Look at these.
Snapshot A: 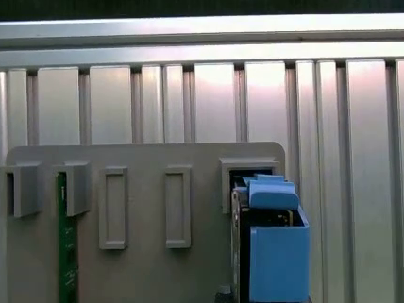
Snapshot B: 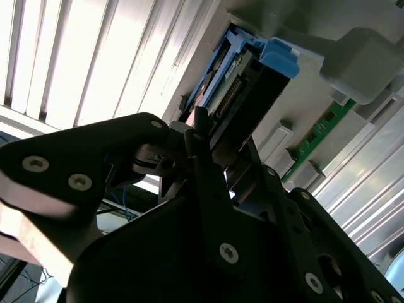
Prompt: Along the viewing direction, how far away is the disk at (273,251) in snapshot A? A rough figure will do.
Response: Approximately 118 millimetres

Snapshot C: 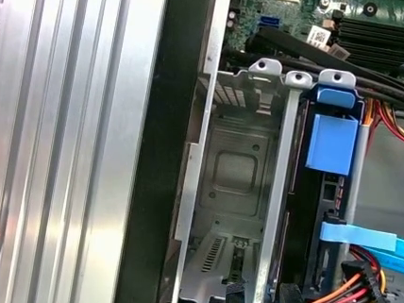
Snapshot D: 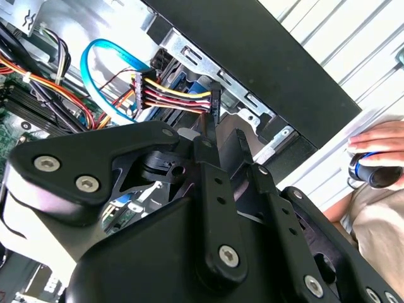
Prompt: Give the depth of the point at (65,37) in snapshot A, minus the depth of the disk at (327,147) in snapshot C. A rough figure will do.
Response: 123 millimetres

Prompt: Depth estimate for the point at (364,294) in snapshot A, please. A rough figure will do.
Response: Approximately 276 millimetres

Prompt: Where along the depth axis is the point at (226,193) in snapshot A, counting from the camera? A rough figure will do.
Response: Approximately 261 millimetres

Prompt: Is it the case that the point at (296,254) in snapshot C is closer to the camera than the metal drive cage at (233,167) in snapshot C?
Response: Yep

